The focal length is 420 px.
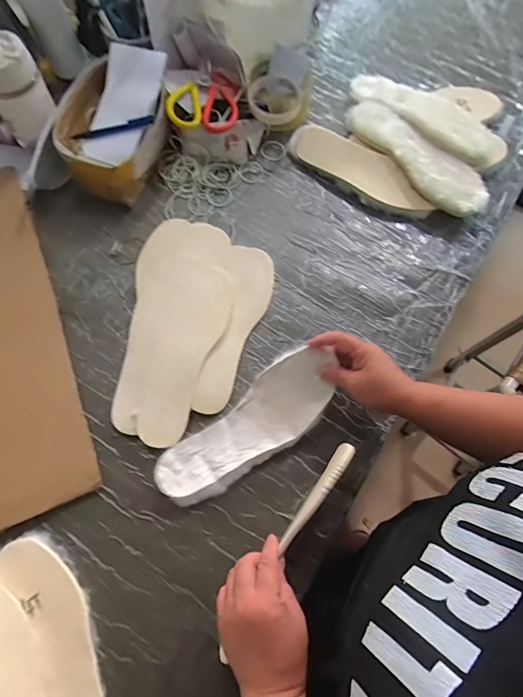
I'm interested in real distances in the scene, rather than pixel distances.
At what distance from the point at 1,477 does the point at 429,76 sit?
2.997ft

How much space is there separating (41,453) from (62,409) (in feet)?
0.197

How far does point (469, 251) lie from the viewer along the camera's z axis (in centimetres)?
65.4

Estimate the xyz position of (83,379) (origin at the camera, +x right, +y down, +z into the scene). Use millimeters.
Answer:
(-247, 43, 576)

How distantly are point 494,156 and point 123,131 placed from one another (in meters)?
0.595

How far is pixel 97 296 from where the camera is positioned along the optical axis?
619 mm

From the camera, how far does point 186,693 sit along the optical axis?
0.457 metres

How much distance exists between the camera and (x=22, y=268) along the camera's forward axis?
617 millimetres

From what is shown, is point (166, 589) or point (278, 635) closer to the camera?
point (278, 635)

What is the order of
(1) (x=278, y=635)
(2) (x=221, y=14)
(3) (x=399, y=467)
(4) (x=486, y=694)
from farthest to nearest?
(3) (x=399, y=467) → (2) (x=221, y=14) → (1) (x=278, y=635) → (4) (x=486, y=694)

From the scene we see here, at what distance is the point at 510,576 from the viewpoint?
24.5cm

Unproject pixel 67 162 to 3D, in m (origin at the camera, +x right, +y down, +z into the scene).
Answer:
(-0.282, -0.270, 0.604)

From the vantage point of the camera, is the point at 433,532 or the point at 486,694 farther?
the point at 433,532

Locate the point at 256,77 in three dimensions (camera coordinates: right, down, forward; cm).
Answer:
(-0.8, -45.4, 69.7)

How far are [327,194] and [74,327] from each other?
44.9cm

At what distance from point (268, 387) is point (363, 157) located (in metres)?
0.422

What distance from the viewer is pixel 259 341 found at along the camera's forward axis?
60.3cm

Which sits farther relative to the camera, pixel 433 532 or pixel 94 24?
pixel 94 24

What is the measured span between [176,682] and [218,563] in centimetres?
12.6

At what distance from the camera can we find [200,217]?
675 mm

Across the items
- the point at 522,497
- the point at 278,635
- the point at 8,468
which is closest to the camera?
the point at 522,497

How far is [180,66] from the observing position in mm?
720

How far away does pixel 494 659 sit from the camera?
21.4 cm
